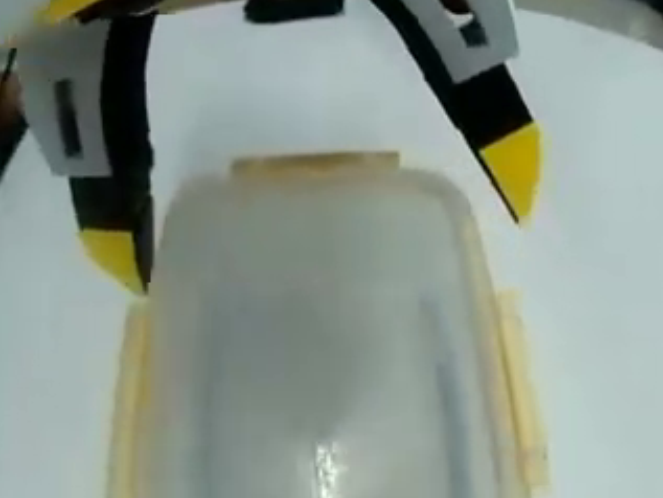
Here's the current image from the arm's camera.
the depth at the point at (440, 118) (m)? 0.301 metres
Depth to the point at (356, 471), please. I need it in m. 0.160 metres
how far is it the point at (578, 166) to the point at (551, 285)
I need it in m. 0.118 metres
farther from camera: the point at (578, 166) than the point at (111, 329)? yes
